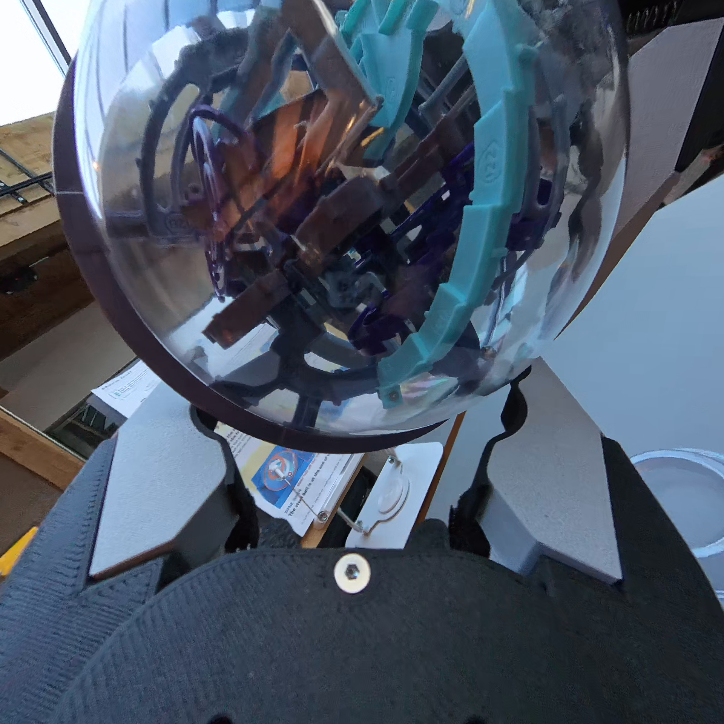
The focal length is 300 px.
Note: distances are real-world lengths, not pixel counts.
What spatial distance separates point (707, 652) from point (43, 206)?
375.9 centimetres

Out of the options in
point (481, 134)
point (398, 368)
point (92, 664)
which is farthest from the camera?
point (398, 368)

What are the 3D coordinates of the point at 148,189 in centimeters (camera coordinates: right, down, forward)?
(-4.9, -4.0, 7.0)

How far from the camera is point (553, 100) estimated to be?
0.068m

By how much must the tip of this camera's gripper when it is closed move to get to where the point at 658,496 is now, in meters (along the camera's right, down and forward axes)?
(0.246, 0.126, 0.099)

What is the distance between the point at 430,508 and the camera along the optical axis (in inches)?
17.89

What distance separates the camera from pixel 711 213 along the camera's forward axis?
0.408 m

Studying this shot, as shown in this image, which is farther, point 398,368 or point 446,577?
point 398,368

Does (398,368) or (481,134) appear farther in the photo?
(398,368)

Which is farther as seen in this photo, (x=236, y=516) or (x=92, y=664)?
(x=236, y=516)

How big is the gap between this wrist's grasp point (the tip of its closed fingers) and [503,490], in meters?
0.101

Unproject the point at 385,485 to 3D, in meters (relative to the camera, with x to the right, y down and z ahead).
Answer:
(0.045, 0.234, 0.578)

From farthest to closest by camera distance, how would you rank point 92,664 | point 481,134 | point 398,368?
point 398,368
point 481,134
point 92,664

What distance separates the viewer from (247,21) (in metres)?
0.065

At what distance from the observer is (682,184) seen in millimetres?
1551

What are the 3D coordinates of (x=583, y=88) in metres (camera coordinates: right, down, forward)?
(0.052, -0.064, 0.071)

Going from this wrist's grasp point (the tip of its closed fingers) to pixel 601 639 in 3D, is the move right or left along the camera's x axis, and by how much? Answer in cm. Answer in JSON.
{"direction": "right", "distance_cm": 3.7}

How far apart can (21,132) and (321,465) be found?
159.33 inches

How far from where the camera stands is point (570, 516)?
2.44 inches

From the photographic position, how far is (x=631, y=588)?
0.169 ft

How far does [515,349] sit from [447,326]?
31 mm

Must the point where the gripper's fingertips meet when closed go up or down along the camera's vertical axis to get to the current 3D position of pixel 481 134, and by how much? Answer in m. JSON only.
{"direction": "up", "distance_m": 0.033}

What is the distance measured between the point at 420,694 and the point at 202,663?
0.096 ft

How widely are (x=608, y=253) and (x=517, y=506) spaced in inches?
3.94

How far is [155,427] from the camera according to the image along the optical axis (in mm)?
84

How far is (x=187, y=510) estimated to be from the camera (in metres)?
0.063

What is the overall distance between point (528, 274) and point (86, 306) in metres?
4.697
